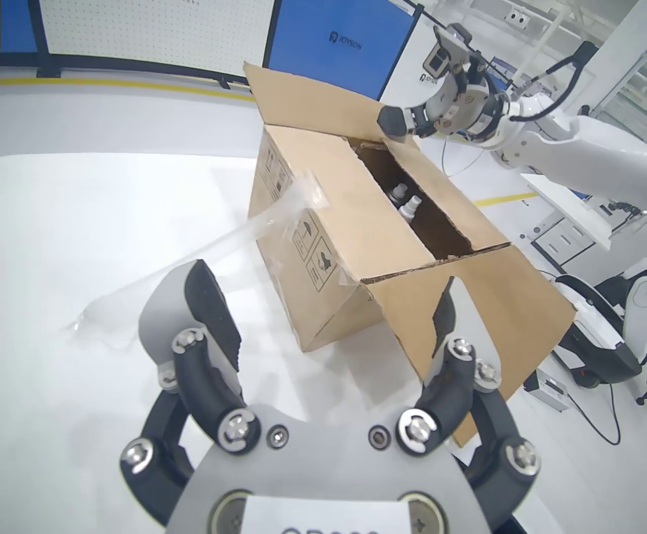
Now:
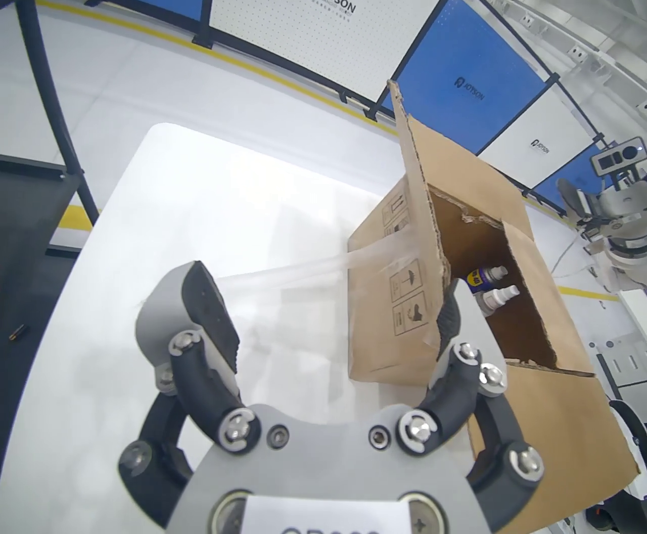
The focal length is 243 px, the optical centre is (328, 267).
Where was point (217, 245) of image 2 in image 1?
[87, 265]
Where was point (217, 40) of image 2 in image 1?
[63, 65]
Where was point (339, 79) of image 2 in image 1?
[212, 65]
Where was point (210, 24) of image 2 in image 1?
[50, 51]
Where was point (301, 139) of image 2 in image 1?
[193, 139]
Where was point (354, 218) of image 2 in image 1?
[249, 190]
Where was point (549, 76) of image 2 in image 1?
[414, 9]
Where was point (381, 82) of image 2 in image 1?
[257, 58]
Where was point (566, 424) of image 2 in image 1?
[490, 297]
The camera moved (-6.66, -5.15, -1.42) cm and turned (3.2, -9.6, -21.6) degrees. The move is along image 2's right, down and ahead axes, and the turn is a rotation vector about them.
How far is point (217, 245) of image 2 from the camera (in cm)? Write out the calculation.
Same point in image 1: (87, 265)
Lens distortion: too large to triangulate
Depth by eye ≈ 32.9 cm
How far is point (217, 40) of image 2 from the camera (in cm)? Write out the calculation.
Same point in image 1: (63, 65)
Lens distortion: too large to triangulate
Depth by eye ≈ 170.9 cm
